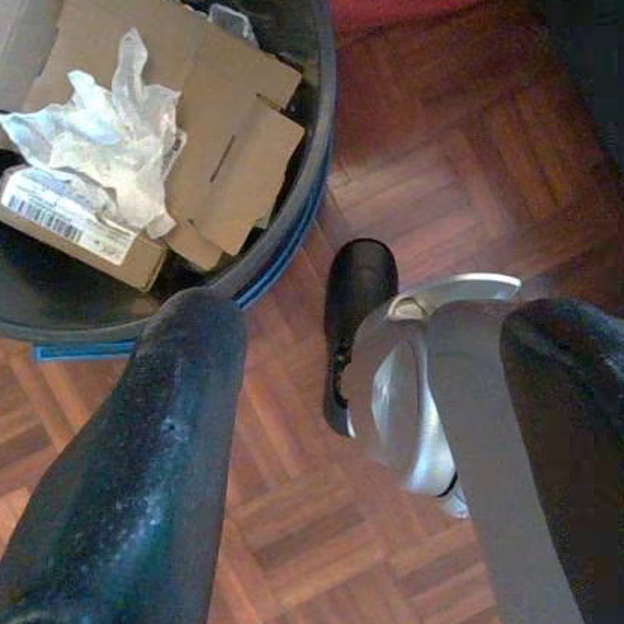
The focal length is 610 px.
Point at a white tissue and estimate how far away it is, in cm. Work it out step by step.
Location: (119, 139)
Edges: (69, 79), (171, 227)
Size in the image = sqrt((171 - 69)^2 + (227 - 79)^2) = 180 px
Actual size: about 13.4 cm
Distance = focal length * actual size / size in the image = 610 * 13.4 / 180 = 45.4 cm
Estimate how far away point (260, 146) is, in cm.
42.1
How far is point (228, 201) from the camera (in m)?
0.43
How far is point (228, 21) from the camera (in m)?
0.48
